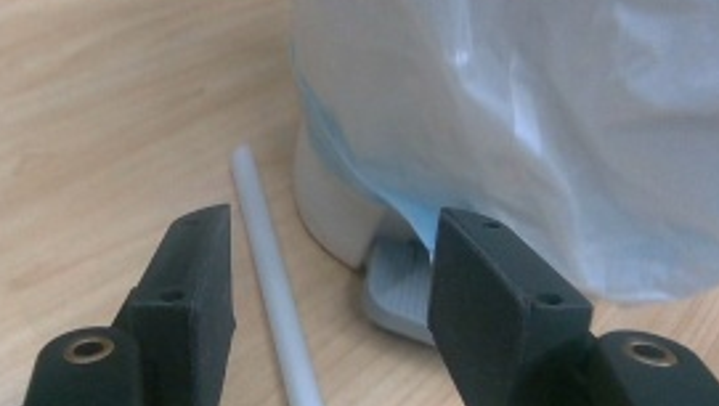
What's the range from the camera to the rod at 290,356? Write numbers in words.
Two hundred twenty-six millimetres.

Where along the depth axis is the spot at 717,224, counting from the camera? Write numbers in words.
One hundred seventy-three millimetres.

Is the spot at 569,261 or is the spot at 598,372 the farther one from the camera?
The spot at 569,261.

